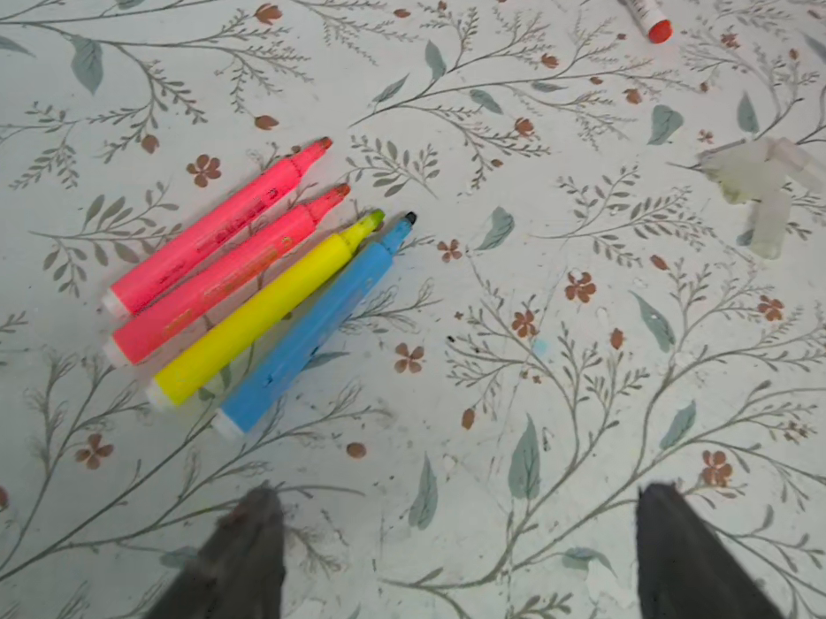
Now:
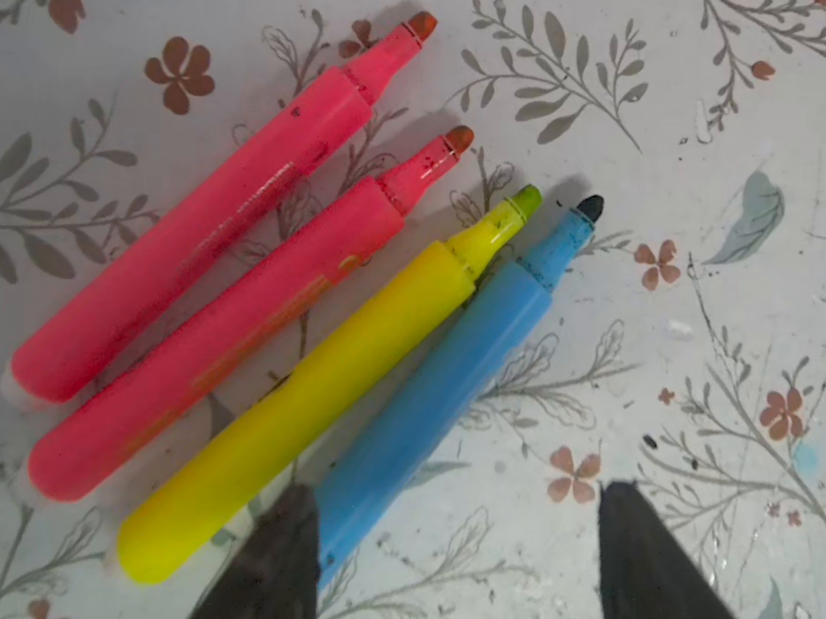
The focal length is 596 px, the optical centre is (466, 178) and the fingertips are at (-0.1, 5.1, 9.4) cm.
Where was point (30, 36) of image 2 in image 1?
[130, 155]
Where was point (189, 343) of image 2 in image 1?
[197, 287]
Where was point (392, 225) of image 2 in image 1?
[309, 228]
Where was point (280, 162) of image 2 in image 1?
[252, 203]
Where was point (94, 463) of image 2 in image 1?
[139, 348]
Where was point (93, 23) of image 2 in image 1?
[162, 149]
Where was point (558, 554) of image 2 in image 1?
[401, 402]
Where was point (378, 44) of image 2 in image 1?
[304, 150]
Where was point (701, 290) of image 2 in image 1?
[474, 262]
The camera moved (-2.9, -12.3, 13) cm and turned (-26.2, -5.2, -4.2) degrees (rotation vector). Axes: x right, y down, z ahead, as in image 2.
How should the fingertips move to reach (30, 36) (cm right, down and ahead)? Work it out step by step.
In image 1: (130, 155)
Lens distortion: small
With the camera's turn undone = (130, 155) rotated by (26.2, 5.2, 4.2) degrees = (171, -162)
Disparity in y = -162 − 36 = -198 px
Pixels from centre = -162 − 178 = -340 px
Depth = (focal length × move down − pixels from centre × move ahead) / disparity = (596 × (-12.3) − (-340) × 13) / (-198) = (-7330.8 − (-4420)) / (-198) = -2910.8 / (-198) = 14.7 cm
Right of the camera ≈ -10.7 cm
Down from the camera ≈ -3.3 cm
From the fingertips = (right, down, depth) − fingertips = (-10.7, -3.3, 14.7) − (-0.1, 5.1, 9.4) = (-10.6, -8.4, 5.3) cm
If I closed now, would that point be between the fingertips? no
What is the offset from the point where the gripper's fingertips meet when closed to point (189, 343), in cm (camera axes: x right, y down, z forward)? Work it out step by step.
In image 1: (197, 287)
Lens distortion: small
With the camera's turn undone = (197, 287) rotated by (26.2, 5.2, 4.2) degrees = (257, -8)
Disparity in y = -8 − 343 = -351 px
Pixels from centre = -8 − 178 = -186 px
Depth = (focal length × move down − pixels from centre × move ahead) / disparity = (596 × (-12.3) − (-186) × 13) / (-351) = (-7330.8 − (-2418)) / (-351) = -4912.8 / (-351) = 14.0 cm
Right of the camera ≈ -6.5 cm
Down from the camera ≈ 3.6 cm
From the fingertips = (right, down, depth) − fingertips = (-6.5, 3.6, 14.0) − (-0.1, 5.1, 9.4) = (-6.4, -1.5, 4.6) cm
If I closed now, would that point be between the fingertips? no
